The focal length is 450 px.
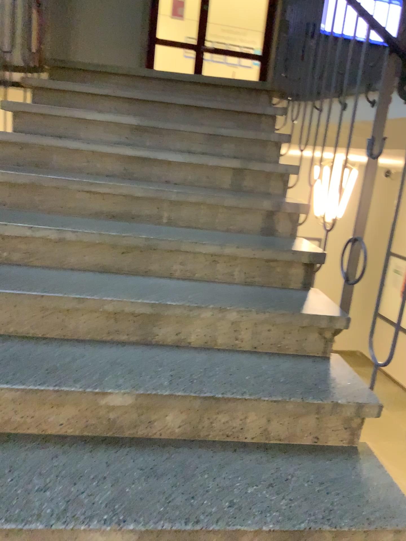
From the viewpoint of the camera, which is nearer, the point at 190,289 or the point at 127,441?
the point at 127,441

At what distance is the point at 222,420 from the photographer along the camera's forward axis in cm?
134

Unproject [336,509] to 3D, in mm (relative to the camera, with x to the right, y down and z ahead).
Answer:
(335, 612, 1127)

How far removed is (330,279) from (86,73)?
2371 millimetres

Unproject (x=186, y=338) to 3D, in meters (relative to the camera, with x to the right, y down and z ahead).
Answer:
(-0.06, 0.26, 1.57)

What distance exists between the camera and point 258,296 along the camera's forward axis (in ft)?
5.56

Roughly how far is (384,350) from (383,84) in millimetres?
878

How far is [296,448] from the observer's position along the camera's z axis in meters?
1.37

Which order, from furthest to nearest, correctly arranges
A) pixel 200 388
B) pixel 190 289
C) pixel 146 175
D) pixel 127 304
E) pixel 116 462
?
pixel 146 175
pixel 190 289
pixel 127 304
pixel 200 388
pixel 116 462

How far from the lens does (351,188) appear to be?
1.71 m

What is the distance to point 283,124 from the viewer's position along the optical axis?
299 centimetres

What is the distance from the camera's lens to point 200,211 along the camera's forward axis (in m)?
2.07

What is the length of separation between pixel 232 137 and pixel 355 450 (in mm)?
1786

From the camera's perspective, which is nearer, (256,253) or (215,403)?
(215,403)

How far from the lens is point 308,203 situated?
7.20ft

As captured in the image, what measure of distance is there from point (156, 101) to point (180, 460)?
2224mm

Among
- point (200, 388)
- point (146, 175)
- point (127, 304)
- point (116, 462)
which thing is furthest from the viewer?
point (146, 175)

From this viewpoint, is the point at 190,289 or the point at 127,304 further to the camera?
the point at 190,289

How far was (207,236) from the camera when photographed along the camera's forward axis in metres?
1.94

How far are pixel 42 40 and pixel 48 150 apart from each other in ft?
3.75

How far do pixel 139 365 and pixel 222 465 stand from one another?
15.0 inches

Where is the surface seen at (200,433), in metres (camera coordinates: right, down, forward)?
(0.00, 0.50, 1.35)

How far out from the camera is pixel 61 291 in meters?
1.52
